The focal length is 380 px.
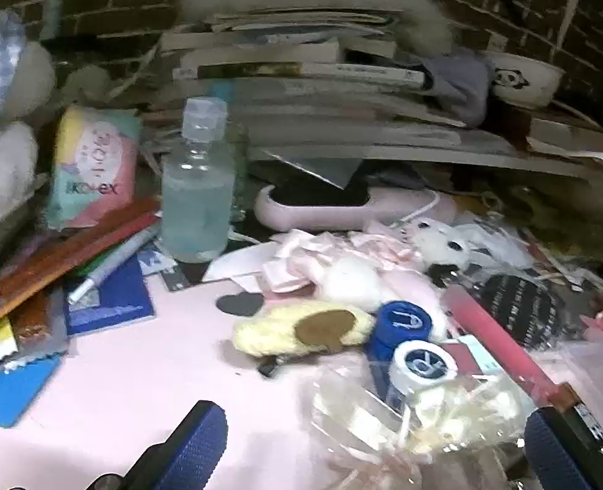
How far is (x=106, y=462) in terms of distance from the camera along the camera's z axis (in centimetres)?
12.0

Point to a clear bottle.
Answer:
[198,188]

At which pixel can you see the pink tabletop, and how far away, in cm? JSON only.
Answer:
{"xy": [111, 406], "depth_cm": 14.6}

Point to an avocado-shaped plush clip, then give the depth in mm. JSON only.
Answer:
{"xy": [304, 331], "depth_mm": 167}

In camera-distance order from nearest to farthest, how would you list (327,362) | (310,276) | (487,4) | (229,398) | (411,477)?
(411,477) < (229,398) < (327,362) < (310,276) < (487,4)

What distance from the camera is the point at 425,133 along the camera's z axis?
33.4 centimetres

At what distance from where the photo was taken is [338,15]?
334mm

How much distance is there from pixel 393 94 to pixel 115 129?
0.266 meters

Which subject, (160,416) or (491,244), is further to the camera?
(491,244)

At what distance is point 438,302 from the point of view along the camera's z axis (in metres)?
0.220

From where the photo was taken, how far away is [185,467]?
0.082 m

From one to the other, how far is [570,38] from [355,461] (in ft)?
2.961

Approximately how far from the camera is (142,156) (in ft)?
1.022

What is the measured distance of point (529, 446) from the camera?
0.088m

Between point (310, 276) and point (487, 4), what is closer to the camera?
point (310, 276)

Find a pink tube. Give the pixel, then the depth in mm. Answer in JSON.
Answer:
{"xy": [503, 350], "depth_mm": 189}

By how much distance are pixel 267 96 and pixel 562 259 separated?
338mm

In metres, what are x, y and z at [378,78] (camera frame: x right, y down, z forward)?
(0.070, -0.170, 0.357)

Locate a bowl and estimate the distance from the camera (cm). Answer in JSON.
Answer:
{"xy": [528, 76], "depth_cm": 36.0}

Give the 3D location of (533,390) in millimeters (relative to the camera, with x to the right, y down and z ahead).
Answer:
(119, 73, 161)

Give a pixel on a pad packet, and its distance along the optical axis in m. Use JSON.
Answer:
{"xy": [93, 169], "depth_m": 0.252}

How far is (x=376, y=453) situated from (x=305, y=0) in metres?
0.459

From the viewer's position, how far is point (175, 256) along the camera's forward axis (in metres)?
0.251
